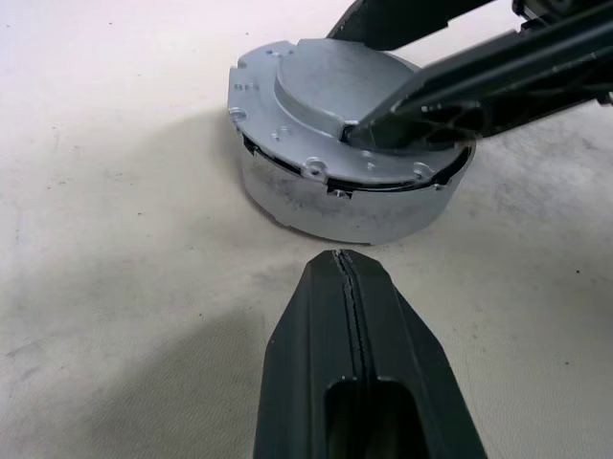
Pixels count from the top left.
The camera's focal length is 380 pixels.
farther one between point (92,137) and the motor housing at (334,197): point (92,137)
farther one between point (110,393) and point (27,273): point (27,273)
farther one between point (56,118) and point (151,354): point (56,118)
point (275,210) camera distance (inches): 5.4
